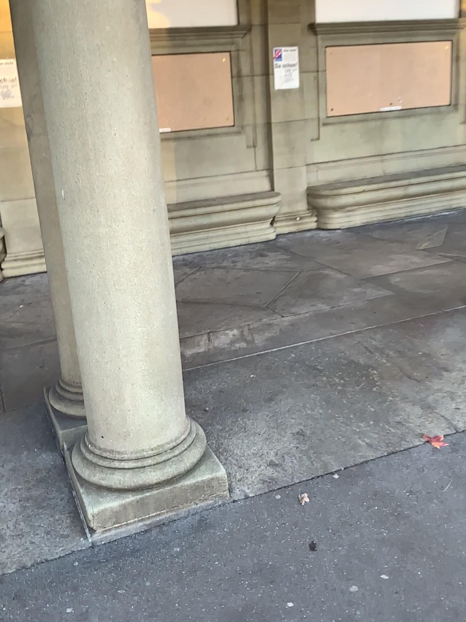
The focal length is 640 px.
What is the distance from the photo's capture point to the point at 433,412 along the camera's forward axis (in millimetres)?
3203

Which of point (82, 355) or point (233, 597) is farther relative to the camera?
point (82, 355)

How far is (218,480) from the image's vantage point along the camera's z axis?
2.64 m

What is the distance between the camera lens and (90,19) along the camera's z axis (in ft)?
6.70

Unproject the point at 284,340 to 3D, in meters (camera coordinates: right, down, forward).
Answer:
(0.33, 0.19, 4.18)

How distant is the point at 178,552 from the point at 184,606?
26 centimetres

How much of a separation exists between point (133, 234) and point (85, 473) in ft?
3.23

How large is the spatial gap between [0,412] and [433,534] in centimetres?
225

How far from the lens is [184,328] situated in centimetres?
447

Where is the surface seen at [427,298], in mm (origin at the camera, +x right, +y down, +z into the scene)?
(1414, -96, 4722)

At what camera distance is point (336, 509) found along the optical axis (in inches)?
100

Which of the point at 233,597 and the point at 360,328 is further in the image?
the point at 360,328

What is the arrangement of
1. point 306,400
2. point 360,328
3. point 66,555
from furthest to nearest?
point 360,328
point 306,400
point 66,555

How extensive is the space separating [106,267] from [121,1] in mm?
914

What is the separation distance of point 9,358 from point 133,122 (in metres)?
2.39

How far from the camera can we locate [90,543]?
2430 millimetres

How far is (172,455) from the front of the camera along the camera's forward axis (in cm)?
261

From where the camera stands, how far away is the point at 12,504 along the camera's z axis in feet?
8.77

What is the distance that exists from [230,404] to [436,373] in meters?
1.16

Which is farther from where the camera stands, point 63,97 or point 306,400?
point 306,400

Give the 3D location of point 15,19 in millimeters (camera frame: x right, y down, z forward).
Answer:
(-773, -1034, 2203)

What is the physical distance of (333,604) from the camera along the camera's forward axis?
211cm

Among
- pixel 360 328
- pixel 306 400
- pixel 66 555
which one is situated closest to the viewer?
pixel 66 555
